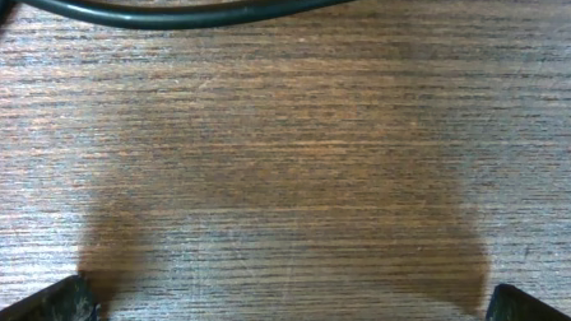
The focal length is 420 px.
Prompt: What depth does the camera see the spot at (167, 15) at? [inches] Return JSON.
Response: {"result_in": 2.9}

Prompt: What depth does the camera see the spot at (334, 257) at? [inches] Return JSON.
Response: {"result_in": 3.8}

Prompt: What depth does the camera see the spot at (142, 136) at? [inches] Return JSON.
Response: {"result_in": 3.4}

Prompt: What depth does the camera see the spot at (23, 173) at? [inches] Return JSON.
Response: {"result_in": 3.5}

